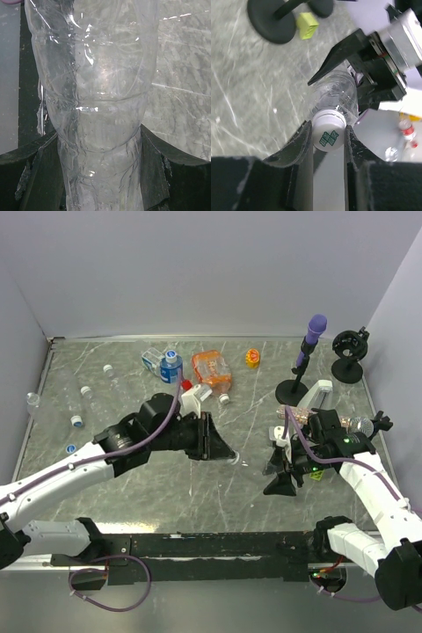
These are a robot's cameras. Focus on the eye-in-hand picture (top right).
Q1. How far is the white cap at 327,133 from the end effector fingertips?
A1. ~3.4 cm

